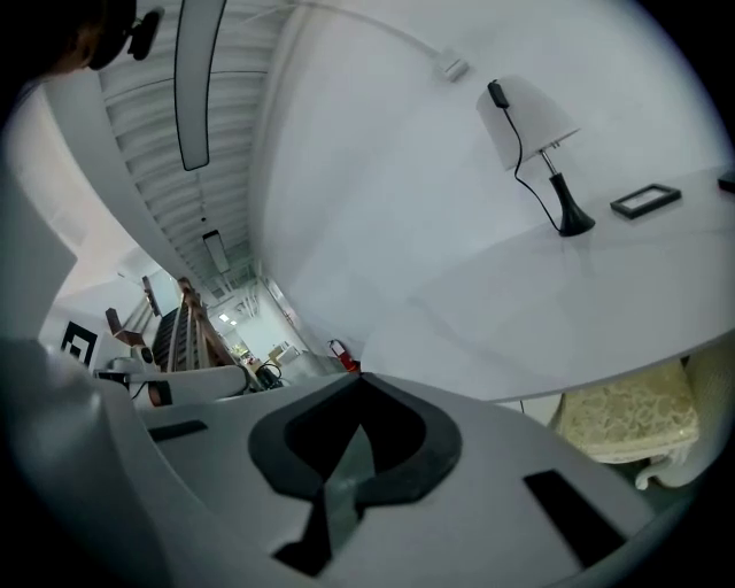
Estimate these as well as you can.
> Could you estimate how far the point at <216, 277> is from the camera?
approx. 291.2 centimetres
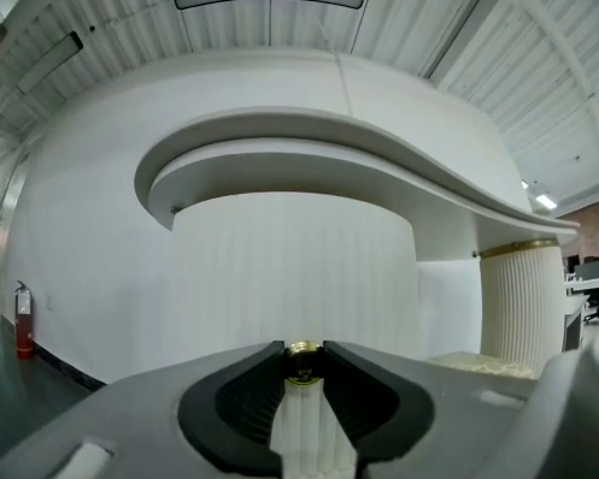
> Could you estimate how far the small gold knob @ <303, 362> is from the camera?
approx. 9.6 centimetres
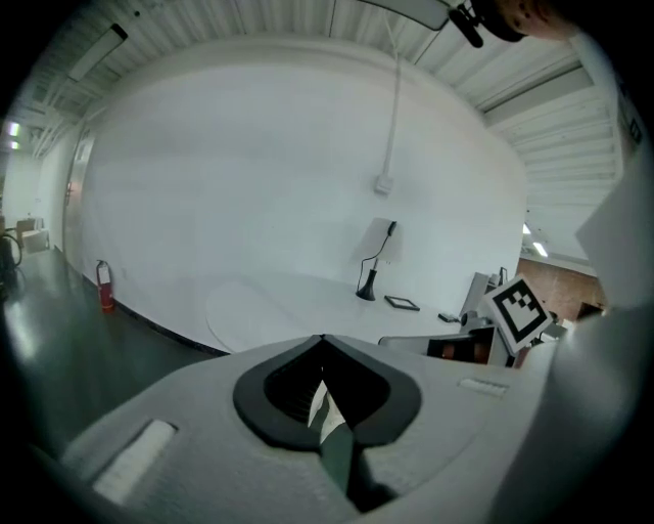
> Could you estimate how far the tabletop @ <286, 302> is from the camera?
approx. 49.6 centimetres
